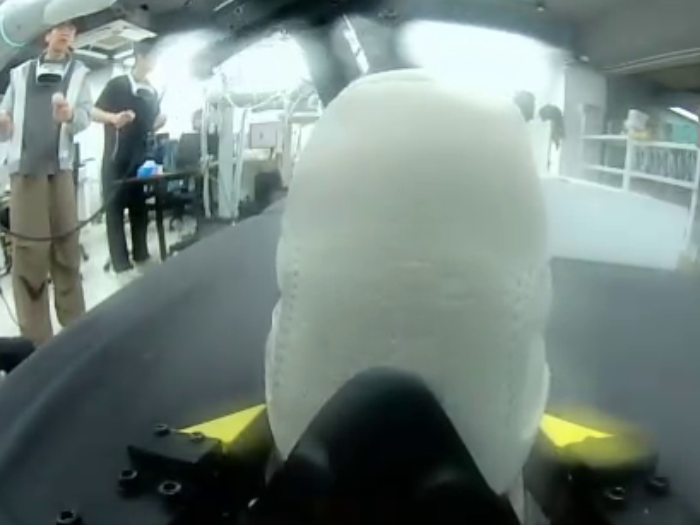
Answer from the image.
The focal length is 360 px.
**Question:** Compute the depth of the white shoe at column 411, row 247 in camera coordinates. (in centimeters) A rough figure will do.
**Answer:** 7cm

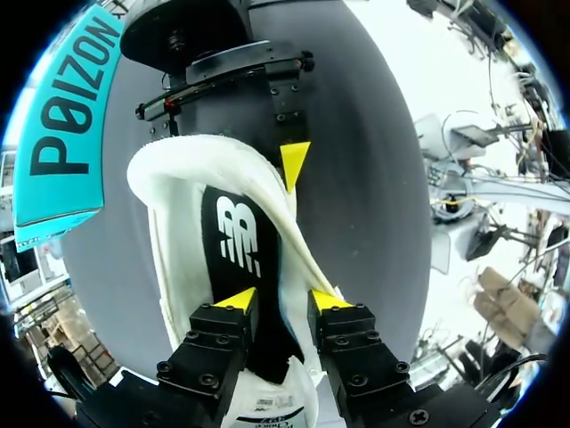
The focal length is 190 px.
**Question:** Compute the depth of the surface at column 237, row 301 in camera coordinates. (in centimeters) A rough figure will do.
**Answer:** 10cm

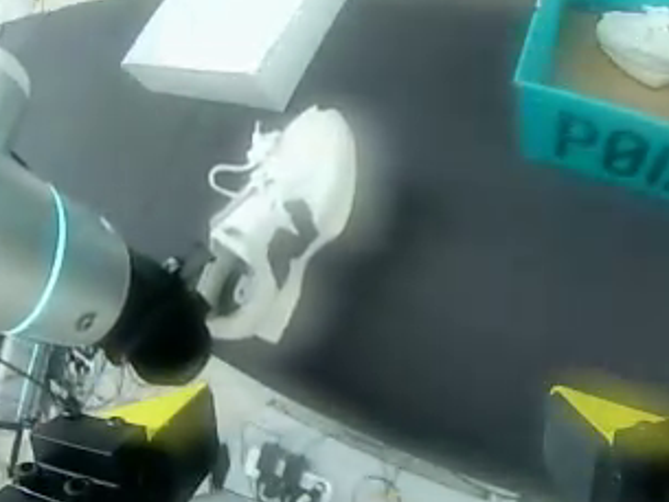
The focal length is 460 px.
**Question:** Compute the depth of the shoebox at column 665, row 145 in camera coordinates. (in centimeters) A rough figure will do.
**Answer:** 38cm

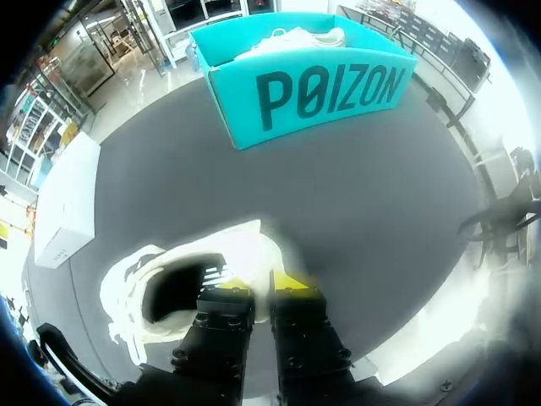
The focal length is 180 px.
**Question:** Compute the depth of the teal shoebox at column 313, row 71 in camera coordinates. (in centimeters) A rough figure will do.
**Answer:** 18cm

